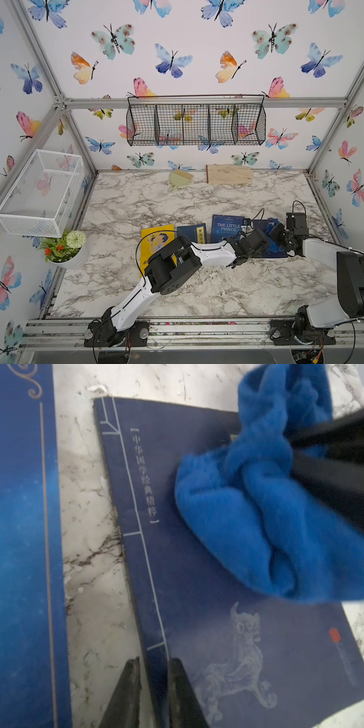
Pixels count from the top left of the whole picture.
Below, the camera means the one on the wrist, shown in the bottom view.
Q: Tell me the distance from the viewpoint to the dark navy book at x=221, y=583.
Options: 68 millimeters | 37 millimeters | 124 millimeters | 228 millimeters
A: 124 millimeters
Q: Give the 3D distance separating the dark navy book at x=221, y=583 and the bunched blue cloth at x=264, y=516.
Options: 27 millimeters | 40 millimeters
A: 40 millimeters
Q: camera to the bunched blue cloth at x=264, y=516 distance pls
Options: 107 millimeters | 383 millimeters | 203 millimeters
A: 107 millimeters
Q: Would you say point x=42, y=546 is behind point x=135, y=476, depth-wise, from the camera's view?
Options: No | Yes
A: No
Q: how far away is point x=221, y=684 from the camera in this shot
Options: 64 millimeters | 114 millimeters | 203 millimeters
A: 114 millimeters
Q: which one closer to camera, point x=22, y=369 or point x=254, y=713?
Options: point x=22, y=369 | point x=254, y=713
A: point x=22, y=369
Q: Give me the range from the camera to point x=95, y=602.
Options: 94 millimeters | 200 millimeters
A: 94 millimeters
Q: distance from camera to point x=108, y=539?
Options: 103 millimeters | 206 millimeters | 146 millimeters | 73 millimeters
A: 103 millimeters
